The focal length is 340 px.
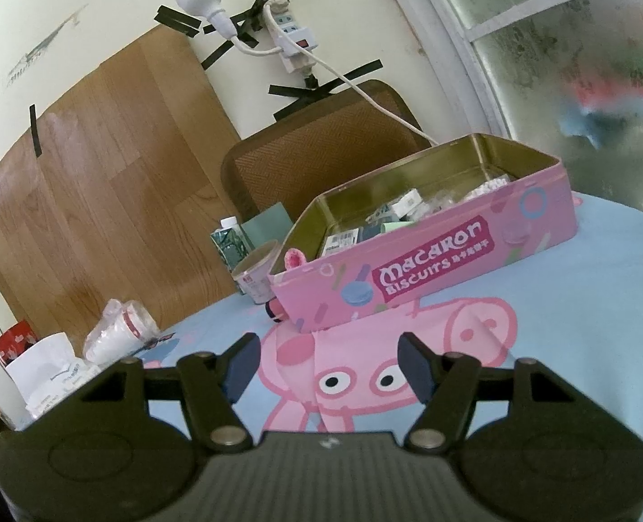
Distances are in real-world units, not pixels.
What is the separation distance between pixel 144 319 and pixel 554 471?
0.631 meters

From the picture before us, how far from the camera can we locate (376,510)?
4.0cm

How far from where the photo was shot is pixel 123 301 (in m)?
0.573

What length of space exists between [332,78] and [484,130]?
0.990ft

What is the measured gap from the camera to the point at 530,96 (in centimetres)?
44.1

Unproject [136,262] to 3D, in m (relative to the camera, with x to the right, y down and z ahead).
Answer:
(-0.341, 0.004, 0.554)

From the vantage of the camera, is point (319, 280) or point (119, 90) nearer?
point (319, 280)

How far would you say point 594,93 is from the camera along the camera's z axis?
0.309 metres

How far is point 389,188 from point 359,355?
325mm

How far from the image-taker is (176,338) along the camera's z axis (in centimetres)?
50.6

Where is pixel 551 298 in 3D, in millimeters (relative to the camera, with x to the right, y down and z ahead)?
(163, 27, 198)

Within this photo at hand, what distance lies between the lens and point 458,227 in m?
0.243

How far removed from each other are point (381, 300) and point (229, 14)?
0.547 metres

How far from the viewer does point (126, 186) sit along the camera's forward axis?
19.98 inches

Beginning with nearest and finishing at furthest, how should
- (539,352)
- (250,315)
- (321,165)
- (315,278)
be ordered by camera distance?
(539,352)
(315,278)
(250,315)
(321,165)

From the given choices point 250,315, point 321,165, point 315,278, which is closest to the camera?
point 315,278

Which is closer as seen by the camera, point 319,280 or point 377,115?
point 319,280

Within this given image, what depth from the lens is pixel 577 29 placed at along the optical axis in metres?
0.266

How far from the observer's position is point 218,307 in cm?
53.7

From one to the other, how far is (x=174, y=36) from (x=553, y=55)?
1.998 ft

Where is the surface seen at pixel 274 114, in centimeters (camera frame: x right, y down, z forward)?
(-7.9, -24.4, 51.9)

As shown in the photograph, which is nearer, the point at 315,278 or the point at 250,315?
the point at 315,278

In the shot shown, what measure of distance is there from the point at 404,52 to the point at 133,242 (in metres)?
0.604
